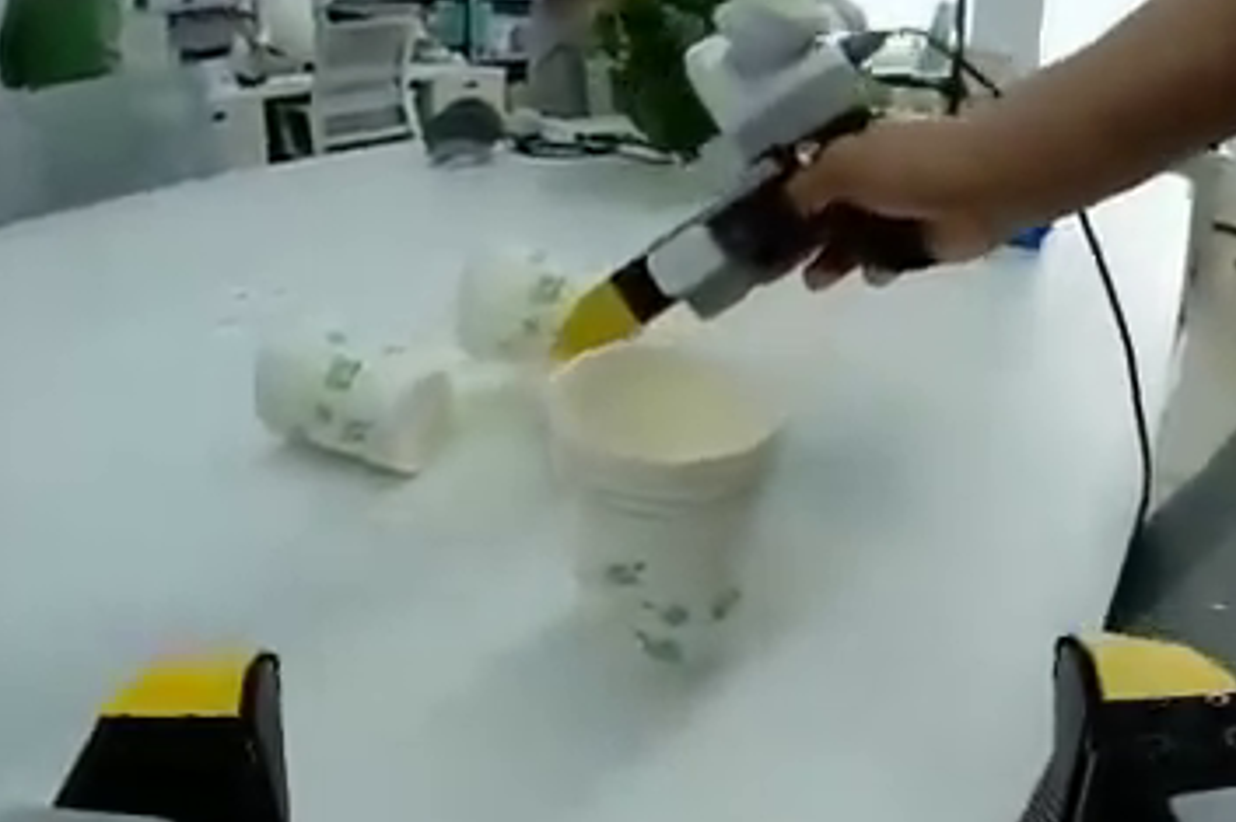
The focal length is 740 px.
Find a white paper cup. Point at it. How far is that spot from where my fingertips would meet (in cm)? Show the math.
Where the fingertips would meet: pixel (651, 595), depth ≈ 12.4 cm
White paper cup: pixel (519, 295), depth ≈ 37.4 cm
Forward = object depth − fingertip depth = 37.4 − 12.4 = 25.0 cm
Right of the fingertips ≈ -7.2 cm
Down from the fingertips ≈ -5.8 cm
Straight-line distance = √(forward² + right² + down²) = √(25.0² + (-7.2)² + (-5.8)²) = 26.7 cm
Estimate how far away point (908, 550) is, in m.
0.310
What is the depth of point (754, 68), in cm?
31.0
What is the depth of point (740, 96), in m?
0.314
